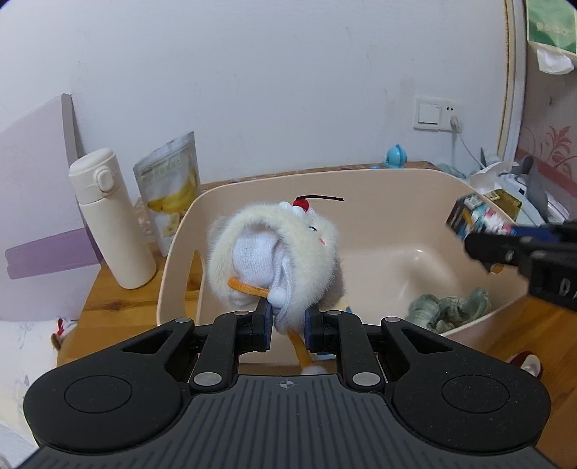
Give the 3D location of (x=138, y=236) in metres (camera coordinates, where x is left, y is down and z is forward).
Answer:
(0.190, -0.001, 0.307)

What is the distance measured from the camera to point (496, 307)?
0.665 ft

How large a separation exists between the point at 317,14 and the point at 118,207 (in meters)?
0.513

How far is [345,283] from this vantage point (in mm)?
307

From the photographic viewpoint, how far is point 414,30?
1.455ft

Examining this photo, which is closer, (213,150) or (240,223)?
(240,223)

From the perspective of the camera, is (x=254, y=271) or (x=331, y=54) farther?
(x=331, y=54)

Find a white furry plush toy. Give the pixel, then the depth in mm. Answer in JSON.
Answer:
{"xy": [281, 252], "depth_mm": 133}

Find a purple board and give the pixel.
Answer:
[32,209]

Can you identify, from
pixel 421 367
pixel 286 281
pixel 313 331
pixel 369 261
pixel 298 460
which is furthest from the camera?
pixel 369 261

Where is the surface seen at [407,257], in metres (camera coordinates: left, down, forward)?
(-0.160, 0.028, 0.333)

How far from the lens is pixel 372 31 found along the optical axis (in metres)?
0.442

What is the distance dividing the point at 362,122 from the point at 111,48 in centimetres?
58.4

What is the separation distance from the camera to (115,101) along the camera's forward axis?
426mm

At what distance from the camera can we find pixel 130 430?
3.8 centimetres

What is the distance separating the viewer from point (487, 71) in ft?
1.685

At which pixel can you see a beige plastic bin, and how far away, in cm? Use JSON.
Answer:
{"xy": [360, 180], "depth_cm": 29.1}

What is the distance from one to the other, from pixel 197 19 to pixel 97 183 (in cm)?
39.3

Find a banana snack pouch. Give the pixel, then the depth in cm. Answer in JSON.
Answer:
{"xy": [169, 191], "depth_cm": 34.2}

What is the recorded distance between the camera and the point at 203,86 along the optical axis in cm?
46.0

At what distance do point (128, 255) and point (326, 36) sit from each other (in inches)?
21.27

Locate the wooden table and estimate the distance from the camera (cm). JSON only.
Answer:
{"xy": [108, 299], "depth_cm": 30.6}

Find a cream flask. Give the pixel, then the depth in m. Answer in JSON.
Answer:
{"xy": [111, 220], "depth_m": 0.263}
